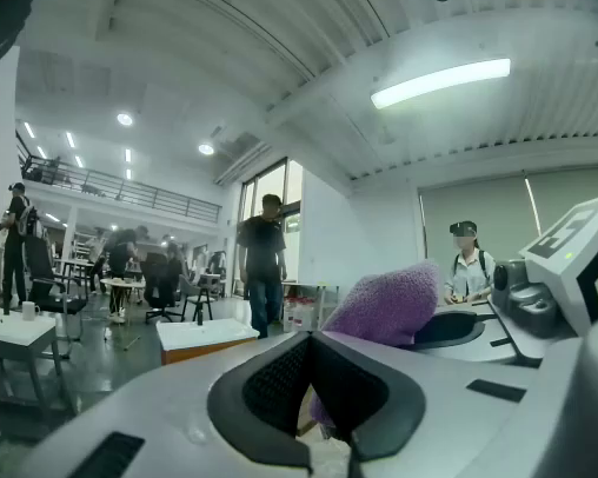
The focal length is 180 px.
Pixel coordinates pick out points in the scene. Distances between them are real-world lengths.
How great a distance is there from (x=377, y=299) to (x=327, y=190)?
3529 millimetres

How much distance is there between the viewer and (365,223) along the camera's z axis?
2.830 m

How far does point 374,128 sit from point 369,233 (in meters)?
1.560

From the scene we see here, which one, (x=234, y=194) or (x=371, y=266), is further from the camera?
(x=234, y=194)

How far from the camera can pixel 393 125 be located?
151.1 cm

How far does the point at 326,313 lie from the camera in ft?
8.273

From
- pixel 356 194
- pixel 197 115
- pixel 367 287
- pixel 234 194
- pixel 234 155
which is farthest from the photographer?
pixel 234 194

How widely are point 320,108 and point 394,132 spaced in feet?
2.584

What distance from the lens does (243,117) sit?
5.048 ft

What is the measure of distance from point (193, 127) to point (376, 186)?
4917mm

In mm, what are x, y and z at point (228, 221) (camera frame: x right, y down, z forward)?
(-2486, -615, 6111)

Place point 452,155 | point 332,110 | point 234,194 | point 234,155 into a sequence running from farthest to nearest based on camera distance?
point 234,194 → point 234,155 → point 452,155 → point 332,110

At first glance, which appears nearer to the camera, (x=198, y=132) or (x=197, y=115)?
(x=197, y=115)

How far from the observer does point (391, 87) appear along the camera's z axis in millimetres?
1010

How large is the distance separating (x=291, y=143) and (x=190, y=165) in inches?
215.38

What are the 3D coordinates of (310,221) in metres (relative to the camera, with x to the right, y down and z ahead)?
(0.228, -0.352, 3.632)

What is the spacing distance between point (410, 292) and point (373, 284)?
0.076 ft

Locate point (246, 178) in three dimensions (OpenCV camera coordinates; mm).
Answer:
(-1942, -2254, 6327)

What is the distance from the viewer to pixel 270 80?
1331mm

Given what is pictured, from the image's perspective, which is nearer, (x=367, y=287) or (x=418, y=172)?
(x=367, y=287)

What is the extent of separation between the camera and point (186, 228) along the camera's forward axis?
18.114ft

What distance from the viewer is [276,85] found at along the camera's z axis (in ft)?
4.542

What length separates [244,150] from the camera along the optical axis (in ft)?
16.978
